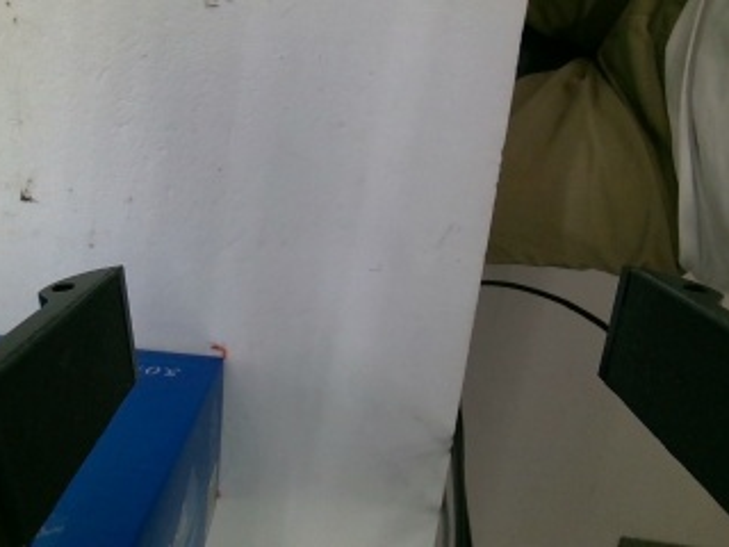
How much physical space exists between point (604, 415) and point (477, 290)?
0.913 metres

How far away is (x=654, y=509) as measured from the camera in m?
1.112

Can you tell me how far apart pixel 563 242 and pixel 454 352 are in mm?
184

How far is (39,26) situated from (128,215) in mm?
104

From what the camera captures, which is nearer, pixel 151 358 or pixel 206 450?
pixel 206 450

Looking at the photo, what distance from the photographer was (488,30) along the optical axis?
0.859 feet

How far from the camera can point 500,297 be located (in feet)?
3.189

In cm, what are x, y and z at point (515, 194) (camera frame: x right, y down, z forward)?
(12.0, -6.3, 40.6)

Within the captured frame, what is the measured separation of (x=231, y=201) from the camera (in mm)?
266

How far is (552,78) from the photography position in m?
0.416

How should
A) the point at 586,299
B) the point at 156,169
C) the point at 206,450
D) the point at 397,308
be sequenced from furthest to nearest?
1. the point at 586,299
2. the point at 397,308
3. the point at 156,169
4. the point at 206,450

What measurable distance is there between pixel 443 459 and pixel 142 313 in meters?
0.201

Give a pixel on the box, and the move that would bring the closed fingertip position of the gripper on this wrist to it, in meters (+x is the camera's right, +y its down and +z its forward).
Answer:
[171, 436], offset (-0.081, 0.061, 0.088)

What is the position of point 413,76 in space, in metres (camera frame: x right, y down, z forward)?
(0.025, -0.104, 0.263)

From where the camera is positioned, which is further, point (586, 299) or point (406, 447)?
point (586, 299)

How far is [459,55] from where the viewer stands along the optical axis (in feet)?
0.862

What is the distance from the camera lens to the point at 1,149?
24.9 centimetres

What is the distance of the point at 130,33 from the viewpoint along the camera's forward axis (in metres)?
0.244
